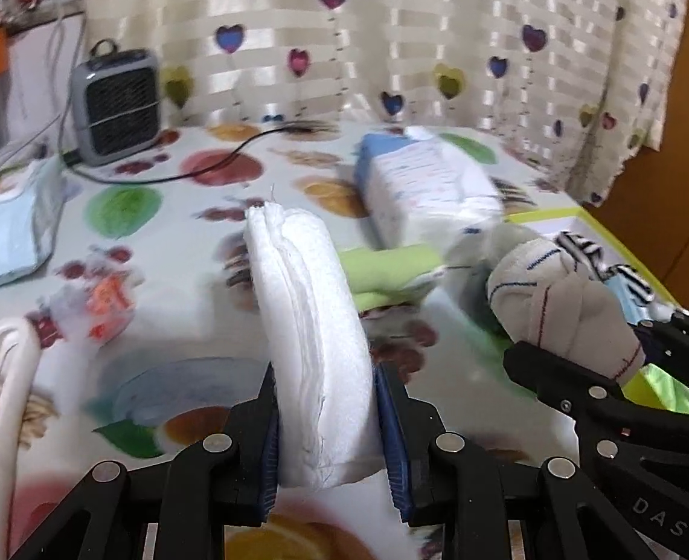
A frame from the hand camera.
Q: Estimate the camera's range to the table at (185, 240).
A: 11.4 inches
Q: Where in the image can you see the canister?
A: No canister visible
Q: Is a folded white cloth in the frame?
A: Yes
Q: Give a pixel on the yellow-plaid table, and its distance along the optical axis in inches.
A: Yellow-plaid table not visible
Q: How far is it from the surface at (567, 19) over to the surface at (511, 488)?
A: 36.7 inches
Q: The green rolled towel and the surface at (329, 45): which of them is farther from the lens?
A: The surface at (329, 45)
